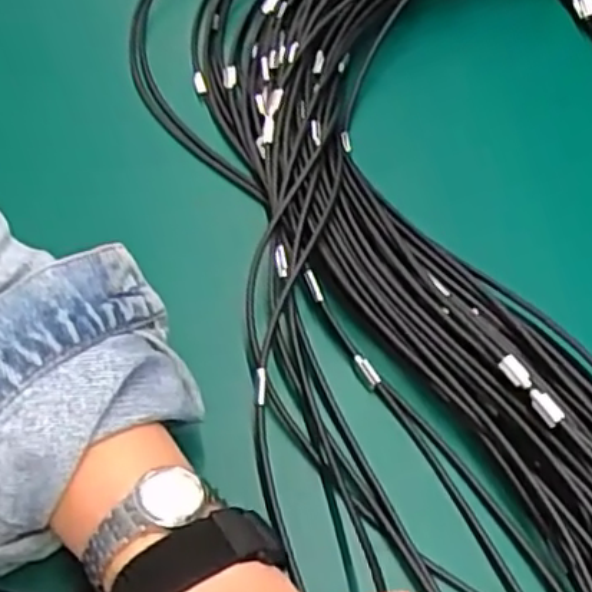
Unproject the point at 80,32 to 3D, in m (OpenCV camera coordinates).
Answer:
(-0.142, -0.175, 0.581)

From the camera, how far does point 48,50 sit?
0.60 meters

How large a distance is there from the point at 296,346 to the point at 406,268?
0.220 ft

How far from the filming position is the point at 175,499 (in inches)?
11.84

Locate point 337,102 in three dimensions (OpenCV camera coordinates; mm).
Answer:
(25, -112, 495)

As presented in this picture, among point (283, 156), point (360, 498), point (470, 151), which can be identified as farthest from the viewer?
point (470, 151)

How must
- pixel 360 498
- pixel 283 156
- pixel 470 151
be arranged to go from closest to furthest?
pixel 360 498 → pixel 283 156 → pixel 470 151

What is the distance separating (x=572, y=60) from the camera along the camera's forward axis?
0.56 metres

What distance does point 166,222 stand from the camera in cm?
67.8

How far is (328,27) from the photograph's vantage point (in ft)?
1.67

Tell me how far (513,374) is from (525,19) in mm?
297

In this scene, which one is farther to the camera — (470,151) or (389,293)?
(470,151)

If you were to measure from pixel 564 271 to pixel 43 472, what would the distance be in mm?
422

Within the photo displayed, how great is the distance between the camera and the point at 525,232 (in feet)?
2.01

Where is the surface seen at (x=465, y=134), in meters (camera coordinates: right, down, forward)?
(0.119, -0.113, 0.589)

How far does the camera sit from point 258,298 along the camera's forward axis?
1.374 ft

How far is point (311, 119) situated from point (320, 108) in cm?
1.3

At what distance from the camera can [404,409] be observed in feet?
1.34

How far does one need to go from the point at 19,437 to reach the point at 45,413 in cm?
1.2

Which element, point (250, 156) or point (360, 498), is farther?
point (250, 156)

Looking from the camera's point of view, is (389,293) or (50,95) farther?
(50,95)

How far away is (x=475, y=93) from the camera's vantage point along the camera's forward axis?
57.7 centimetres

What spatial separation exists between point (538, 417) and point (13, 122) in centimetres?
44.0
